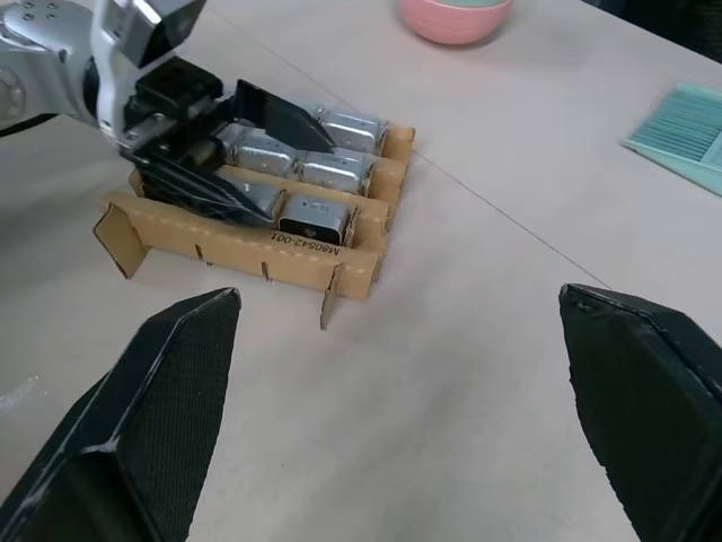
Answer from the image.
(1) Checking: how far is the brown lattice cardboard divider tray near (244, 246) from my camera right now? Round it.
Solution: about 27 cm
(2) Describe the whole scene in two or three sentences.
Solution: A pale tabletop is seen between two dark gripper fingers at the lower corners of the view. At the upper left, another robot gripper reaches over a brown cardboard divider holding several silver metallic blocks. A pink bowl-like item sits near the top edge, and a teal ridged item lies at the right.
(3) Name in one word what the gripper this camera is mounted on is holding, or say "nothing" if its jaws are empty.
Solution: Nothing
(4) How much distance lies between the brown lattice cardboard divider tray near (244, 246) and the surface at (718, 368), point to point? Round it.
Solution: about 25 cm
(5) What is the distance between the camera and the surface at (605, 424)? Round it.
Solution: about 8 cm
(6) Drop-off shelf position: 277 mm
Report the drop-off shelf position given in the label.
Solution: The drop-off shelf position is 277 mm.
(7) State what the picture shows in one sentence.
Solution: The picture shows a robotic gripper over a cardboard divider filled with silver metallic parts on a pale table, viewed from between the dark fingers of another gripper.
